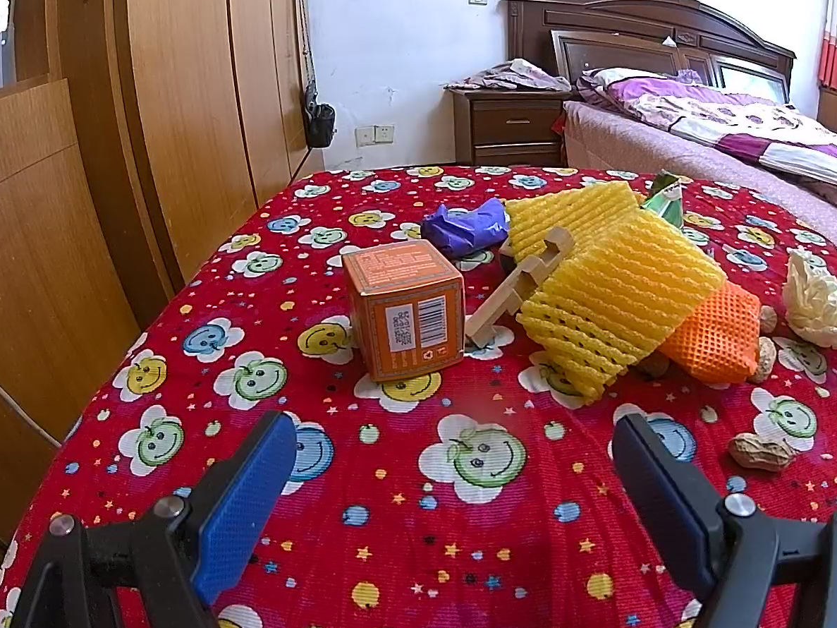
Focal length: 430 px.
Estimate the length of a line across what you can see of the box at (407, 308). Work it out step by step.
Physical span: about 6.2 cm
Opposite edges: (396, 243), (420, 375)
Span in pixels = sqrt((420 - 396)^2 + (375 - 243)^2) = 134 px
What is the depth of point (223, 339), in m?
0.215
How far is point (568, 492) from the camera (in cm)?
13.7
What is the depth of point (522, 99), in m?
1.615
